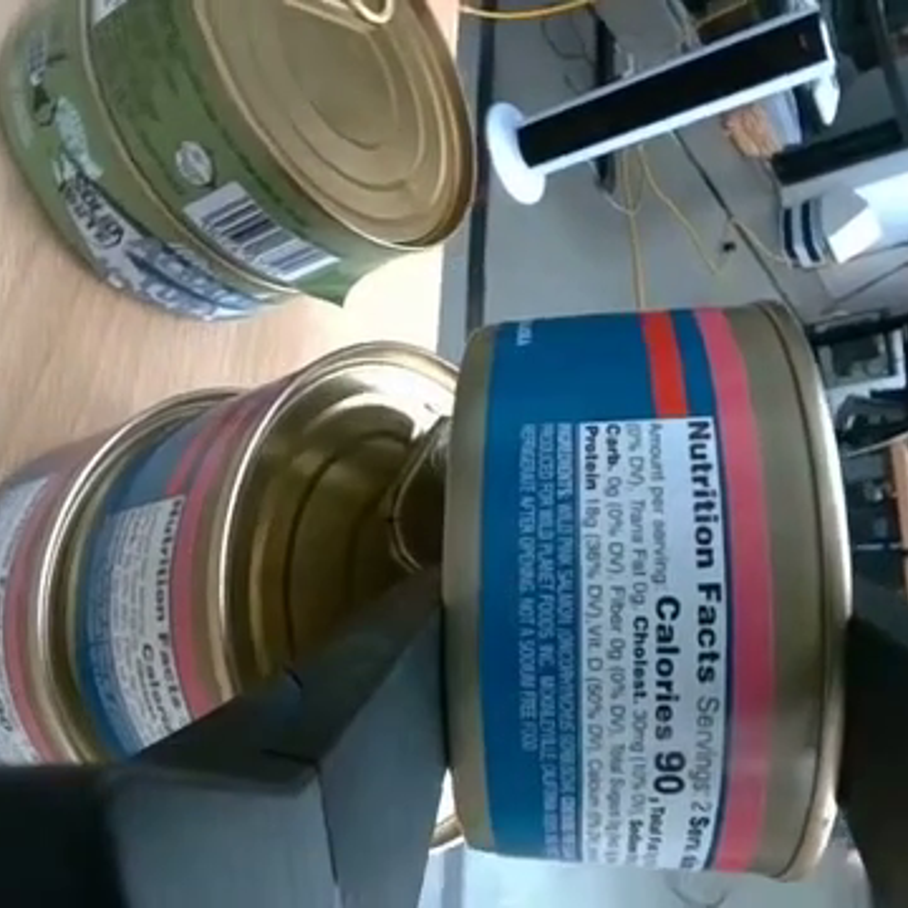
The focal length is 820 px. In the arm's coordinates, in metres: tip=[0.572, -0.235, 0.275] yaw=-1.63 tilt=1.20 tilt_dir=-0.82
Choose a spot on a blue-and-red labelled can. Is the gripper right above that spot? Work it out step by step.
Blue-and-red labelled can: at (641, 586)
Going straight down, the gripper lands at: (72, 656)
Error right in the picture ≈ -0.019 m (measured in the arm's xy plane; from this camera angle, the point appears right of the landing spot)
Error up in the picture ≈ -0.003 m
Picture right, in the arm's axes = (cos(yaw), sin(yaw)) = (cos(-1.63), sin(-1.63)) = (-0.059, -0.998)
Picture up, in the arm's axes = (-sin(yaw), cos(yaw)) = (0.998, -0.059)
Move = error right × picture right + error up × picture up = -0.019 × (-0.059, -0.998) + (-0.003) × (0.998, -0.059) = (-0.002, 0.019) m
Target = tip + move = (0.572, -0.235) + (-0.002, 0.019) = (0.570, -0.216) m
Distance to move = √((-0.002)² + 0.019²) = 0.019 m
Lined up (within 0.02 m)? 0.019 < 0.02, so yes
